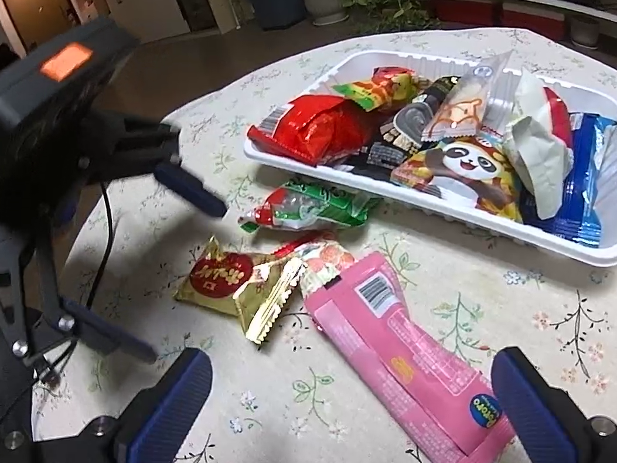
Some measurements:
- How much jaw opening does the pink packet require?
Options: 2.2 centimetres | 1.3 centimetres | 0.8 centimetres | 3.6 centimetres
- 3.6 centimetres
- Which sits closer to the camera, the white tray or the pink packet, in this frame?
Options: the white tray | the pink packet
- the pink packet
